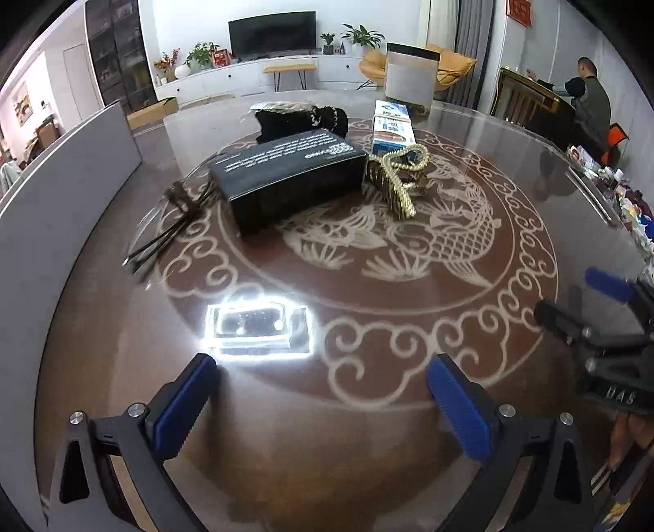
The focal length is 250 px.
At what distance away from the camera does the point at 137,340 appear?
0.402ft

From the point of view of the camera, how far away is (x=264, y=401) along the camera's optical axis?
108 millimetres

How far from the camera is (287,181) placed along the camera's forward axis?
148mm

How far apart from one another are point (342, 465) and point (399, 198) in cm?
15.7

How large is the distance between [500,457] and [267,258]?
0.15 meters

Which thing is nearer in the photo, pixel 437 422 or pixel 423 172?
pixel 437 422

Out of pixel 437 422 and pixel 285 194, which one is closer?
pixel 437 422

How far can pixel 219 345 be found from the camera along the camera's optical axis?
0.12 meters

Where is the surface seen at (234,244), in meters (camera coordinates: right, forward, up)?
(-0.059, 0.162, 0.026)

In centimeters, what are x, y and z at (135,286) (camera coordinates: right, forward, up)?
(-13.2, 14.4, -0.2)

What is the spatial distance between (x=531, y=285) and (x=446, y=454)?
0.14 m

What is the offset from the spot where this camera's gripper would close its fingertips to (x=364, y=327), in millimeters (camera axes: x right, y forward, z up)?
(23, -1, 12)

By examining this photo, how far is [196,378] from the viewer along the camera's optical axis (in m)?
0.09

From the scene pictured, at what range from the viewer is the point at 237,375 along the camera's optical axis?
0.378 feet

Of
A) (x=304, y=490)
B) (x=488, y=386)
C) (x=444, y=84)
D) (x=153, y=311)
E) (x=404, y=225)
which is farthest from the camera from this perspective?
(x=444, y=84)

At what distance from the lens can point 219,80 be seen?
1.79m

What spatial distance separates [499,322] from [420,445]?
9.0 centimetres

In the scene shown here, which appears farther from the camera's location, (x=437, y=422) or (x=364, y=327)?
(x=364, y=327)

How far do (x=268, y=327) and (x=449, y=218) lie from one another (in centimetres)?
15.9

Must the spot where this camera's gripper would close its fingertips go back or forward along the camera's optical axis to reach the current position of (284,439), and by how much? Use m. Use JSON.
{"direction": "back", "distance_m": 0.032}

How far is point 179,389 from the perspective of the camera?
0.08 metres

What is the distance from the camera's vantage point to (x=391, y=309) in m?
0.14

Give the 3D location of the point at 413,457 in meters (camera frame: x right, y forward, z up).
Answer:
(0.044, 0.091, -0.081)

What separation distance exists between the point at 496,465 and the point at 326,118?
0.26 metres

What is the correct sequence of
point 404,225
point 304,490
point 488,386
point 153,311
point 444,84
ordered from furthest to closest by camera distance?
point 444,84 → point 404,225 → point 153,311 → point 488,386 → point 304,490

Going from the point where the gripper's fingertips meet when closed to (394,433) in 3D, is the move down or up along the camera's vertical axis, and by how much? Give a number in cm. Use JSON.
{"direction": "down", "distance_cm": 3.5}

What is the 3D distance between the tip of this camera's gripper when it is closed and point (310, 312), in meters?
0.02
